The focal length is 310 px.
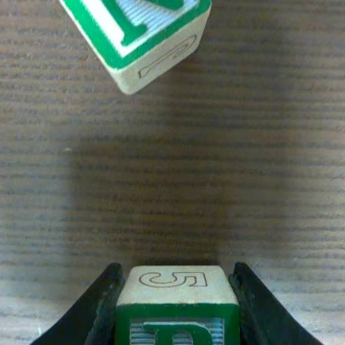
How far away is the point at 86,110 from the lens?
102 millimetres

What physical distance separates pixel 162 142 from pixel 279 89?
0.141 feet

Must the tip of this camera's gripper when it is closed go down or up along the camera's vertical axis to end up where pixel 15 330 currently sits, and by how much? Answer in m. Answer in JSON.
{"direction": "down", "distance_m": 0.021}

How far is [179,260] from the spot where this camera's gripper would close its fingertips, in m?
0.012

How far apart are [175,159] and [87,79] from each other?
0.039m

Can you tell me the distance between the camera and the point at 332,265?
0.108m

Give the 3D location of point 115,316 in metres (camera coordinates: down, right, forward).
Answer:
(0.034, -0.013, 0.073)

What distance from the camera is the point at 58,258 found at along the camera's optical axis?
0.344 feet

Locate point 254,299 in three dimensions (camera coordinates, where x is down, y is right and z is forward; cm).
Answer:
(3.0, 1.9, 7.3)

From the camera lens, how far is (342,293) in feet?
0.358

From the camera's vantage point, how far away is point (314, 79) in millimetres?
104

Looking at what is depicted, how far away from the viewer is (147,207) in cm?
10.5

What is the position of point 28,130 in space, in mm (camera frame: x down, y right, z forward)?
(-14, -47, 102)

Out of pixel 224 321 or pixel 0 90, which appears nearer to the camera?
pixel 224 321

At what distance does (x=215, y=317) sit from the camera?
72 mm

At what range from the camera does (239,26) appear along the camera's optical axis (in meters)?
0.102

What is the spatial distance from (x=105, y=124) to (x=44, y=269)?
53 millimetres

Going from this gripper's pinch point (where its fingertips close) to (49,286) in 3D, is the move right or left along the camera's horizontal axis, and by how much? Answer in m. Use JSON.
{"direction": "left", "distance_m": 0.041}

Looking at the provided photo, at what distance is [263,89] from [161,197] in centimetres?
5.0

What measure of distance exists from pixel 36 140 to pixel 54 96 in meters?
0.016

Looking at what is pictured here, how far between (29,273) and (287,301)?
89 mm

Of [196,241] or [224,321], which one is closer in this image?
[224,321]

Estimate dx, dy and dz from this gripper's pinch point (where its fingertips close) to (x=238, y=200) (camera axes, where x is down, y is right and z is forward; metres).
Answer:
(-0.024, 0.023, 0.011)

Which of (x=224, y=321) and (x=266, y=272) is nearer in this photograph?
(x=224, y=321)

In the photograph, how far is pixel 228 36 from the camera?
0.336ft
